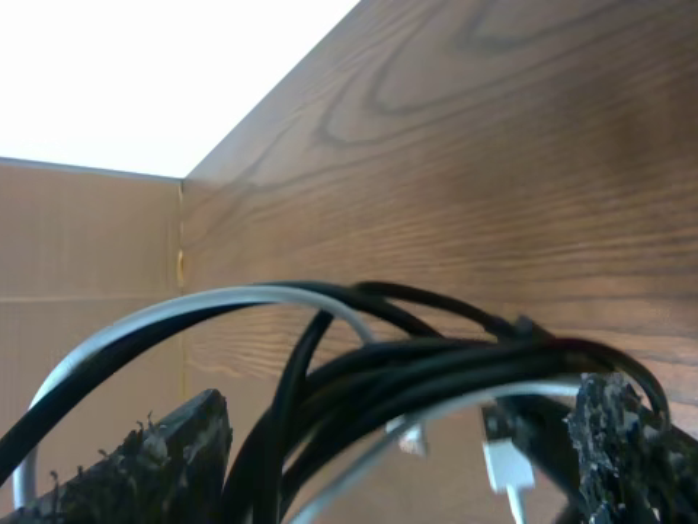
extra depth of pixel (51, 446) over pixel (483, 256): 46.5 centimetres
